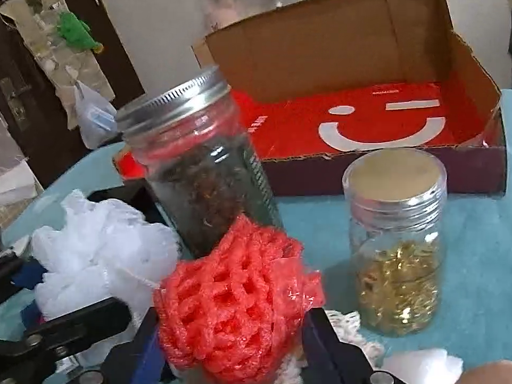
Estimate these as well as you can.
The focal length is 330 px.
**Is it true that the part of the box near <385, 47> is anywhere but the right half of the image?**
No.

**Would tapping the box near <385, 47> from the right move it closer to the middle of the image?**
Yes.

